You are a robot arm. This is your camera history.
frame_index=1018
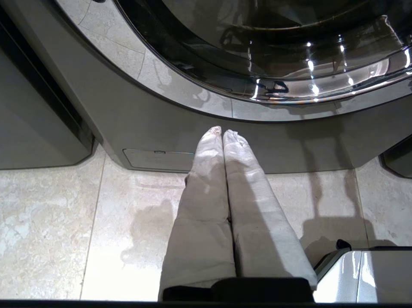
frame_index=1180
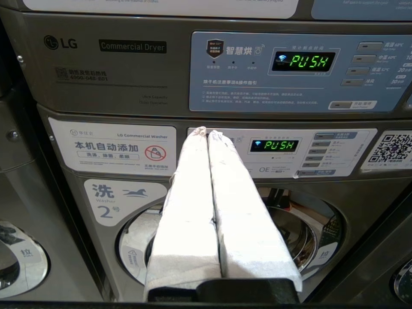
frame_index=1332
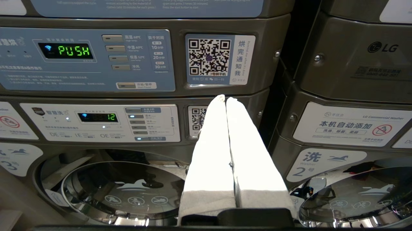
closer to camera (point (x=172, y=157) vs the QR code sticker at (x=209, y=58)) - the QR code sticker at (x=209, y=58)
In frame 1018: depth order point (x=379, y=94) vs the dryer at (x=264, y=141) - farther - the dryer at (x=264, y=141)
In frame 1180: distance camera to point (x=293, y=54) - 0.333 metres
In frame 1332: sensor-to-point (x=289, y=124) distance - 0.443 metres
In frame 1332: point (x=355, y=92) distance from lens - 0.353 metres
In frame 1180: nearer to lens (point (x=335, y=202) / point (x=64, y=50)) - point (x=64, y=50)
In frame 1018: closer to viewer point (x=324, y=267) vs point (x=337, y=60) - point (x=337, y=60)
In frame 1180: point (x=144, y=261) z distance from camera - 0.670 metres
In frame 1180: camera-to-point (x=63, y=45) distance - 0.306 metres
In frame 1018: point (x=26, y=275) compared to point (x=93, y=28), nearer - point (x=93, y=28)
